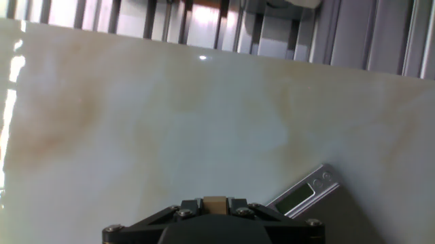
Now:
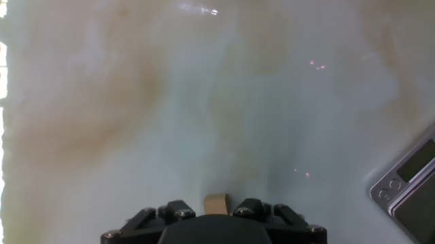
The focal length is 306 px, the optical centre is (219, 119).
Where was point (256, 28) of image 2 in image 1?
[179, 73]
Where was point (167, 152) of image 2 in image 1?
[95, 165]
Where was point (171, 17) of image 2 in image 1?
[112, 56]
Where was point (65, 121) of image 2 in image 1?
[18, 129]
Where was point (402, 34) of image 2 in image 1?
[296, 92]
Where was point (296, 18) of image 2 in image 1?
[212, 69]
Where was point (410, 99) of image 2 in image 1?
[297, 147]
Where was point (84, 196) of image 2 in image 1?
[25, 192]
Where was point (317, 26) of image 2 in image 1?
[228, 78]
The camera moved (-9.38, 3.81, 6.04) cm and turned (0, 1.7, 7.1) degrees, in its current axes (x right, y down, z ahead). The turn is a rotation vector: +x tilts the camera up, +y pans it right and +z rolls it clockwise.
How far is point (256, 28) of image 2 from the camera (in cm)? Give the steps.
In image 1: (179, 73)
Lens distortion: small
Without the rotation = (179, 73) rotated by (0, -1.7, -7.1) degrees = (164, 79)
Shift in x = 164 - 256 = -92 px
Pixels from centre = 164 - 219 = -55 px
Depth = (focal length * move right - pixels from centre * move ahead) / shift = (306 * (-9.38) - (-55) * 6.04) / (-92) = (-2870.28 - (-332.2)) / (-92) = -2538.08 / (-92) = 27.6 cm
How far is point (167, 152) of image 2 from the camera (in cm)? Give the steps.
In image 1: (95, 165)
Lens distortion: small
Without the rotation = (95, 165) rotated by (0, -1.7, -7.1) degrees = (91, 181)
Shift in x = 91 - 167 = -76 px
Pixels from centre = 91 - 219 = -128 px
Depth = (focal length * move right - pixels from centre * move ahead) / shift = (306 * (-9.38) - (-128) * 6.04) / (-76) = (-2870.28 - (-773.12)) / (-76) = -2097.16 / (-76) = 27.6 cm
